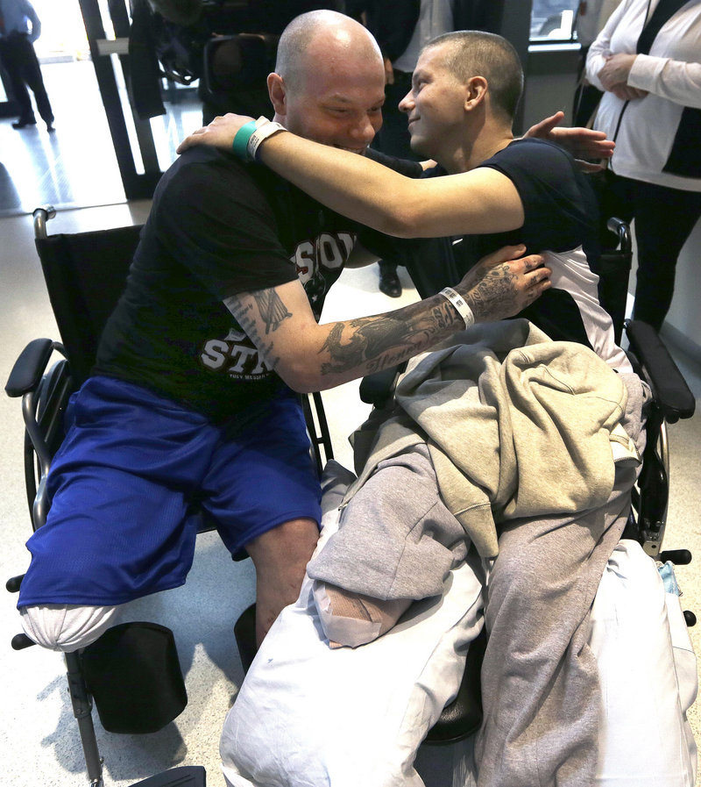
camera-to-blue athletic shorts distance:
5.8 feet
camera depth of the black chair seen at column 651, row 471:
5.7 feet
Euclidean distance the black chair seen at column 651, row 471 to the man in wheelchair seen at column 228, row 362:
2.4 feet
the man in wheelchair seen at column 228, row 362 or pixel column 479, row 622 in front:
pixel column 479, row 622
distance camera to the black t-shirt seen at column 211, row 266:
5.4 feet
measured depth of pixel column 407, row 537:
5.0 feet
